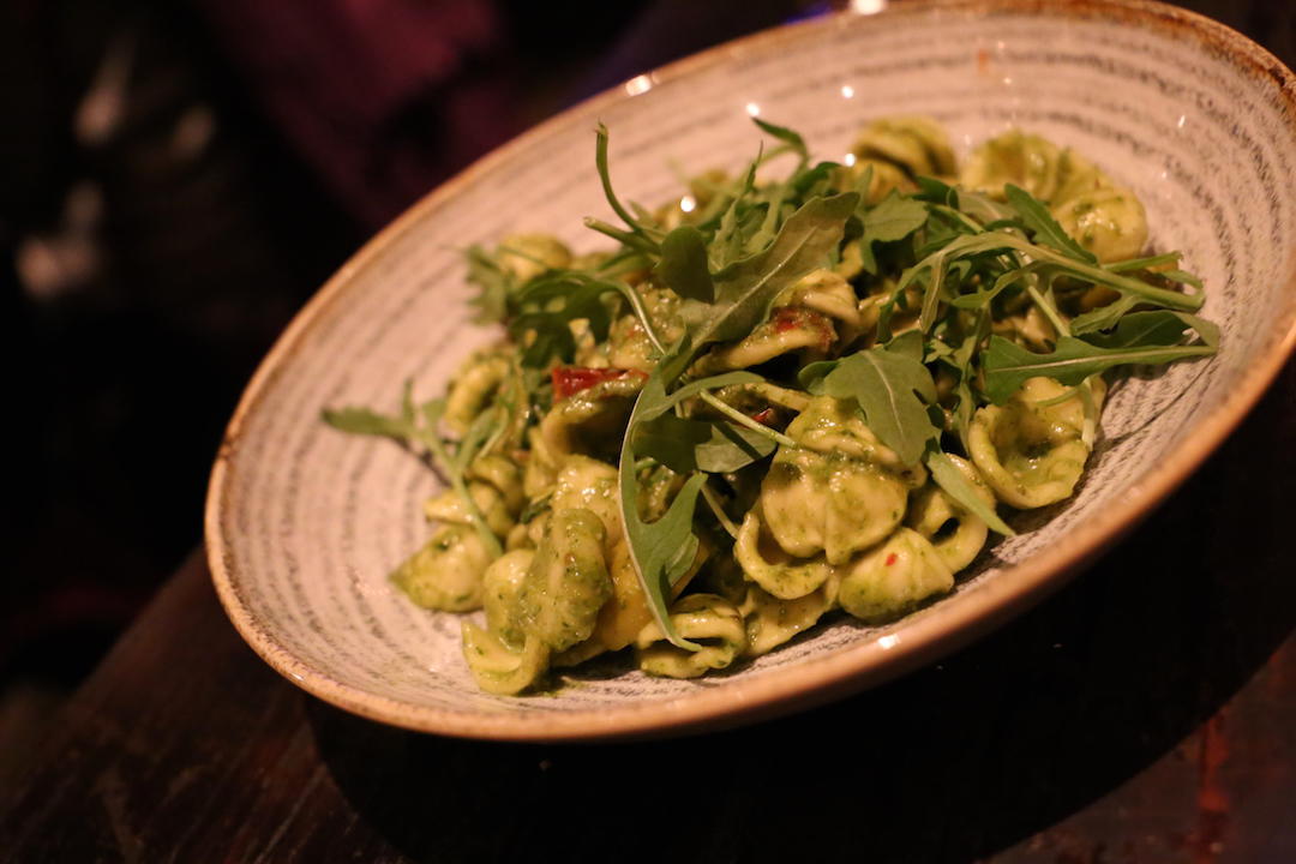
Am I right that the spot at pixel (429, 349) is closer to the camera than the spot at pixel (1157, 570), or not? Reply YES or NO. NO
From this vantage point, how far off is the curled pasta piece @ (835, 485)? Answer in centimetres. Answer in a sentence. The distance between the lens and the curled pasta piece @ (835, 485) is 25.7 cm.
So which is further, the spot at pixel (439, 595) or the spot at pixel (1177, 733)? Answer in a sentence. Seen from the camera, of the spot at pixel (439, 595) and the spot at pixel (1177, 733) the further one is the spot at pixel (439, 595).
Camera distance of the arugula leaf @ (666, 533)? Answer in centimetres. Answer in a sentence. Seen from the camera, the arugula leaf @ (666, 533) lies at a depth of 26.8 cm.
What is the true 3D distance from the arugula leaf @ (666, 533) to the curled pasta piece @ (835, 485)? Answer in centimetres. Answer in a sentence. Measured in 3D, the distance from the arugula leaf @ (666, 533) to the curled pasta piece @ (835, 485) is 3.3 cm.
